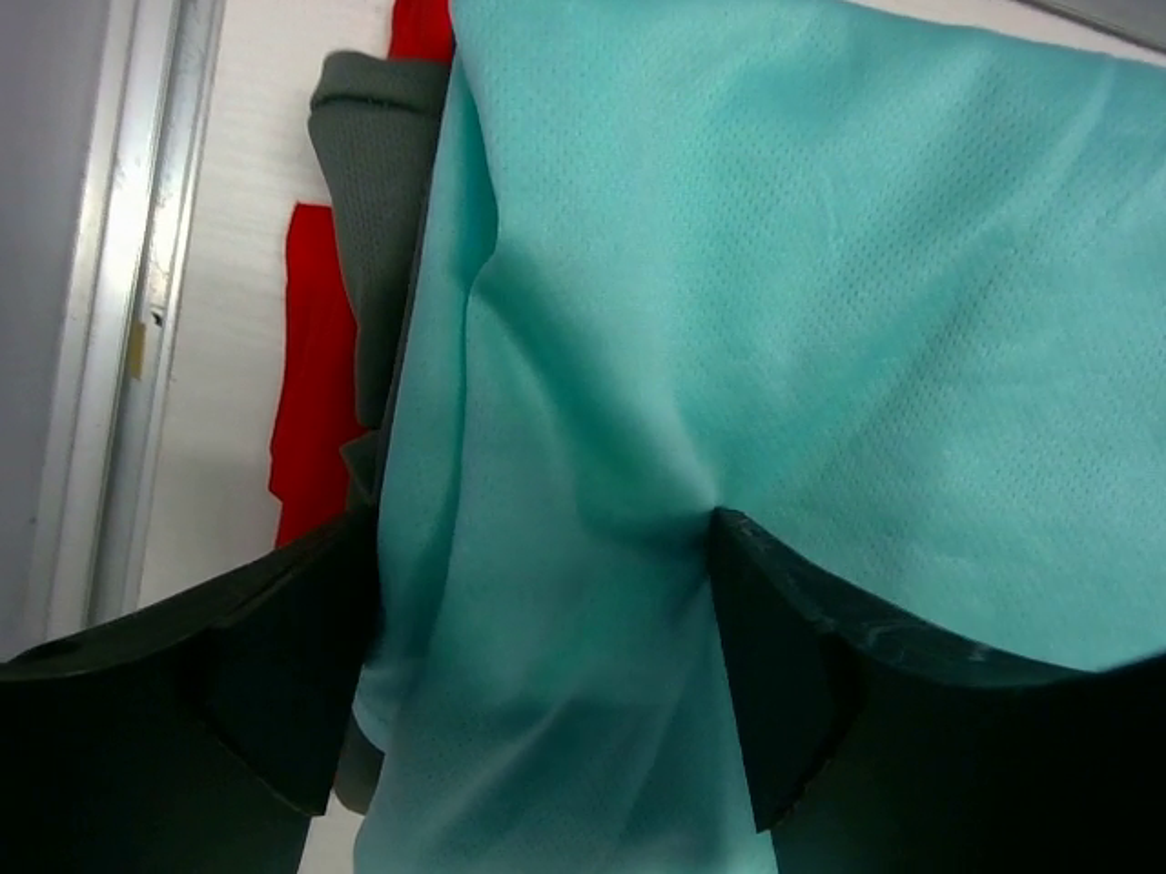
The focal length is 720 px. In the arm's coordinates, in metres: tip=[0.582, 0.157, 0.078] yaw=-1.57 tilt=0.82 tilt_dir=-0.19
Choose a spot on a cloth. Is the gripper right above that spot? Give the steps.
Cloth: pixel (811, 264)
Going straight down, the gripper lands at: (543, 524)
Offset right in the image: about 0.052 m
Offset up in the image: about 0.052 m
Image right, in the arm's axes = (cos(yaw), sin(yaw)) = (cos(-1.57), sin(-1.57)) = (0.001, -1.000)
Image up, in the arm's axes = (-sin(yaw), cos(yaw)) = (1.000, 0.001)
Move = offset right * image right + offset up * image up = 0.052 * (0.001, -1.000) + 0.052 * (1.000, 0.001) = (0.052, -0.052) m
Goal = tip + move = (0.582, 0.157) + (0.052, -0.052) = (0.634, 0.105) m
Length of the move = sqrt(0.052^2 + (-0.052)^2) = 0.074 m
Lined up (within 0.02 m)? 0.074 >= 0.02, so no
